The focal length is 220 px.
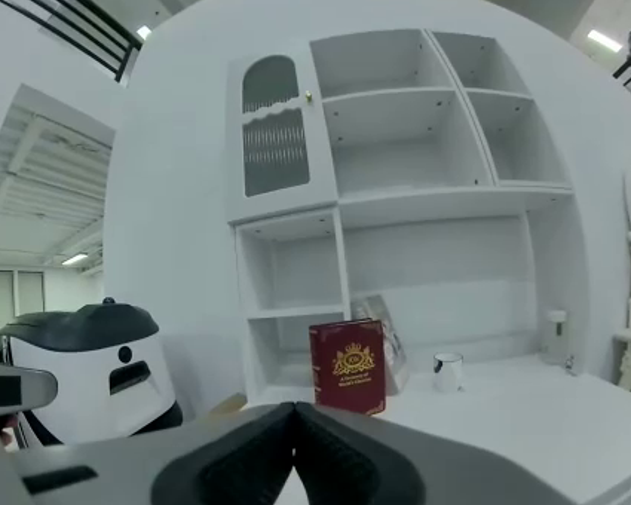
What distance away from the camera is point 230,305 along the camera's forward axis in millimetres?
866

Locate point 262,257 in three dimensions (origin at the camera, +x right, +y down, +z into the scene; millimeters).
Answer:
(-179, 15, 741)

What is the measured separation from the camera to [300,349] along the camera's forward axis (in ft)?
2.527

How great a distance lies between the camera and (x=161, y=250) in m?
0.992

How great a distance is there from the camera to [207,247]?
3.048 ft

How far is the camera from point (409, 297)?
0.742 meters

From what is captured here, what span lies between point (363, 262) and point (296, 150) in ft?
1.391

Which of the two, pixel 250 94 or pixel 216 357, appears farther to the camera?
pixel 216 357

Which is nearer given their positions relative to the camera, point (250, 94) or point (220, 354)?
point (250, 94)

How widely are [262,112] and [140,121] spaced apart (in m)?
1.257

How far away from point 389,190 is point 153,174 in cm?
121.7

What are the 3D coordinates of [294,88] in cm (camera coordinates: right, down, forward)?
(-5.5, -50.9, 63.3)

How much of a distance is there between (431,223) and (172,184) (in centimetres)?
118.8

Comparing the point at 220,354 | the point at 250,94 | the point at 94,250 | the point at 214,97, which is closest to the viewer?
the point at 250,94

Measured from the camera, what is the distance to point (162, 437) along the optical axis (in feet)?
0.162

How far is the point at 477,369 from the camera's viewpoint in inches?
23.30

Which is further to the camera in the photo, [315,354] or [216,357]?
[216,357]

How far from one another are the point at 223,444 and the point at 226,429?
12 mm

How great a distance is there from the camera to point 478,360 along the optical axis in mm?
653

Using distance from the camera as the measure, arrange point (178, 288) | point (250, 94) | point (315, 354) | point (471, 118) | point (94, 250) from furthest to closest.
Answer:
point (94, 250), point (178, 288), point (250, 94), point (471, 118), point (315, 354)

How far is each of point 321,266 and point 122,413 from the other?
32.79 inches

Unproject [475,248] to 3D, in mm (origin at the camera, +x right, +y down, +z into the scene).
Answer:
(570, -30, 724)

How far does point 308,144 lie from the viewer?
0.592m
